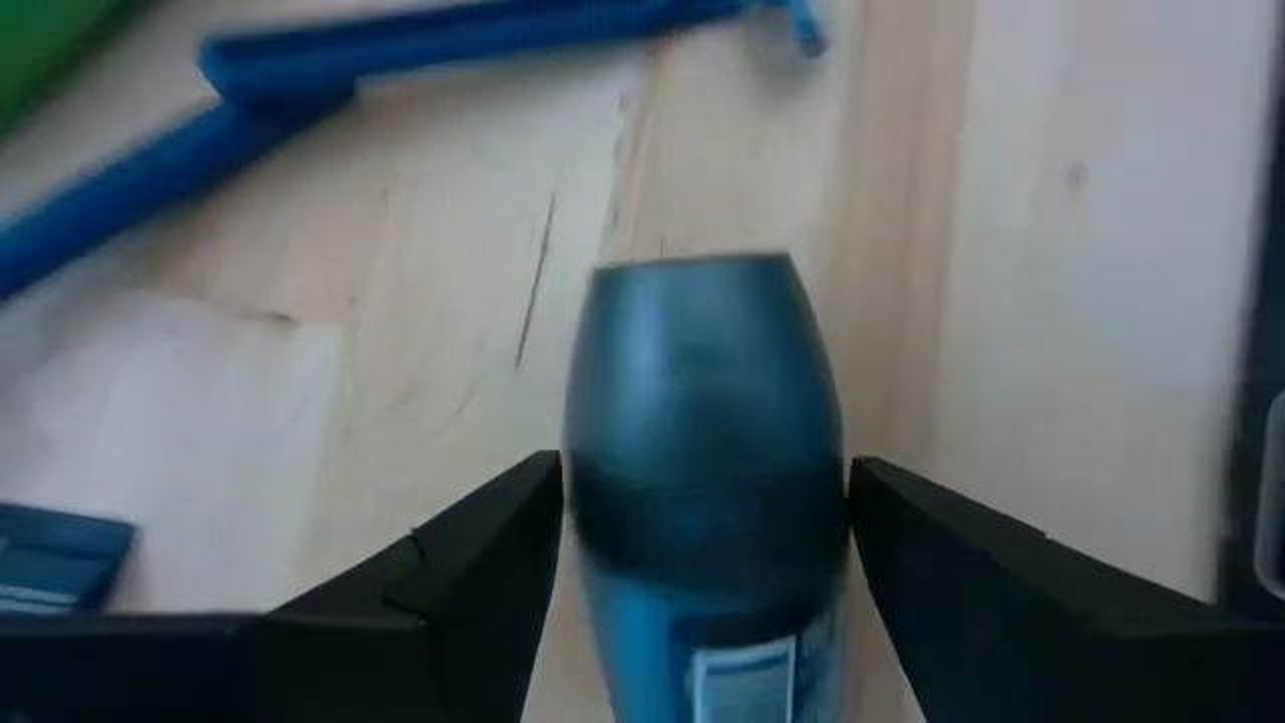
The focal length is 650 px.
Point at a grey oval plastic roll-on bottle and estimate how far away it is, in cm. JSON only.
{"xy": [703, 408], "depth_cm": 9.0}
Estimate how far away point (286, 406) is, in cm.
13.9
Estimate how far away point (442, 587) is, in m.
0.062
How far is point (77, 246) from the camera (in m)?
0.129
